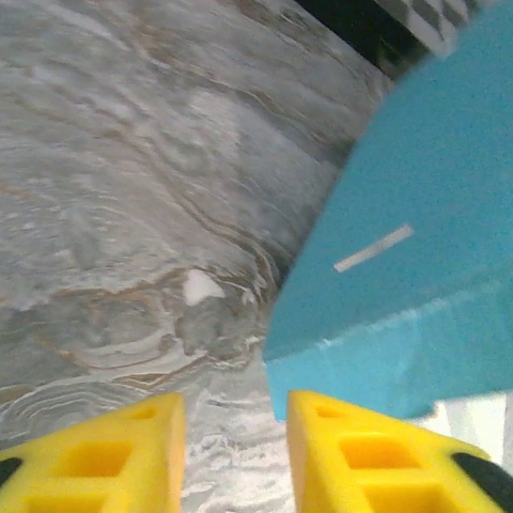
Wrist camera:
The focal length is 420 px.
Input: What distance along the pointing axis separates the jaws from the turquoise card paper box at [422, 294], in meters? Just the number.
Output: 0.036
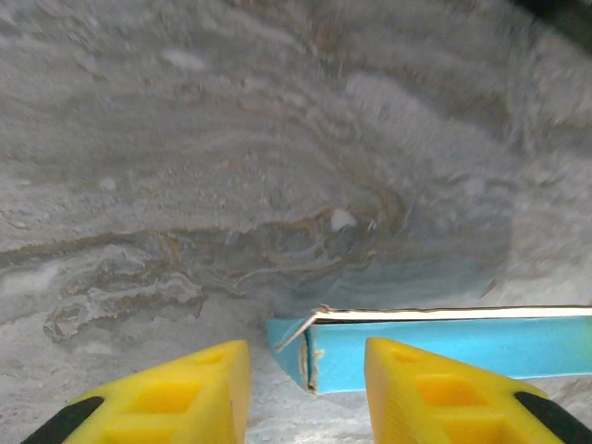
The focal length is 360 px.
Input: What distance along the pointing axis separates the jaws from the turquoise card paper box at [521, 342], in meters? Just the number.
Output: 0.054
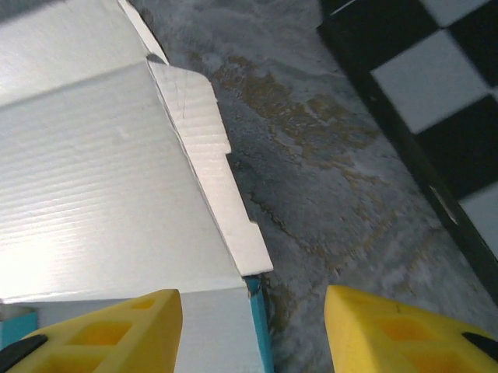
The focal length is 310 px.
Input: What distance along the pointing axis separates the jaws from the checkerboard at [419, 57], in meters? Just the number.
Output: 0.098
